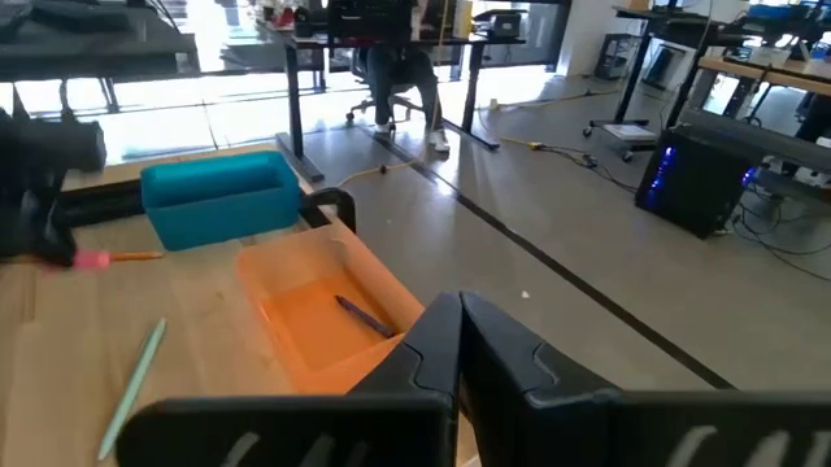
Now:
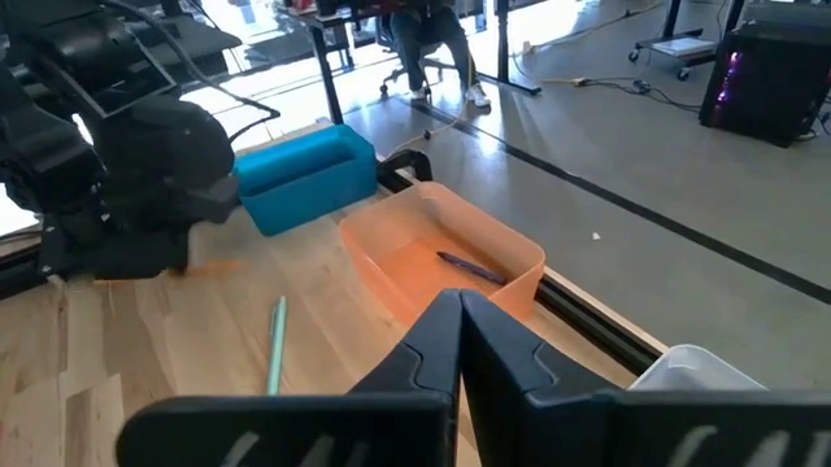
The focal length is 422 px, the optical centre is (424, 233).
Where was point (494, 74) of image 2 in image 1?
[458, 123]
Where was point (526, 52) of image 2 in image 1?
[492, 109]
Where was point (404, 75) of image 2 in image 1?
[372, 108]
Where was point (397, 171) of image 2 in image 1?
[320, 207]
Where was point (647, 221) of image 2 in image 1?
[574, 287]
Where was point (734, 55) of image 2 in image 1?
[669, 149]
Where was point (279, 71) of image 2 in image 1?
[251, 79]
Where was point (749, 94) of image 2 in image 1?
[678, 186]
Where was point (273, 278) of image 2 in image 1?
[161, 296]
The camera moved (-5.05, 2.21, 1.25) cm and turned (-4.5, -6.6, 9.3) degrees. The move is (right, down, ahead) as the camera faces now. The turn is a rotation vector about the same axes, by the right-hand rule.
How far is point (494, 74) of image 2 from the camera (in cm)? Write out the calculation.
In image 1: (458, 123)
Lens distortion: small
Without the rotation = (458, 123) rotated by (4.5, 6.6, -9.3) degrees = (487, 77)
Disparity in x = 487 − 494 = -7 px, too small to triangulate
Estimated depth ≈ 341.6 cm
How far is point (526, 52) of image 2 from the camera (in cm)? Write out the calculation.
In image 1: (492, 109)
Lens distortion: small
Without the rotation = (492, 109) rotated by (4.5, 6.6, -9.3) degrees = (520, 55)
Disparity in x = 520 − 526 = -6 px, too small to triangulate
Estimated depth ≈ 377.3 cm
